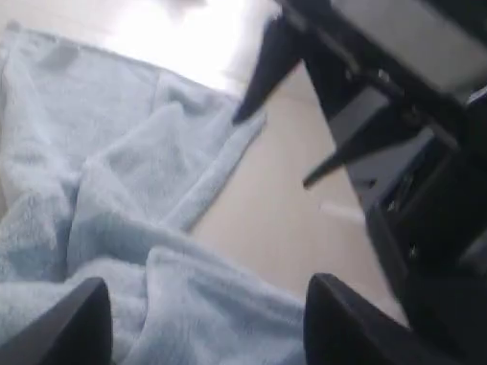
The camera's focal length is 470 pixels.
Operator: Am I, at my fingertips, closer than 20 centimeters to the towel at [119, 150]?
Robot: No
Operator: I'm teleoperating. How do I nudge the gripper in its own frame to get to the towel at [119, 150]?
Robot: 9.0 centimeters to the left / 4.2 centimeters down / 35.8 centimeters forward
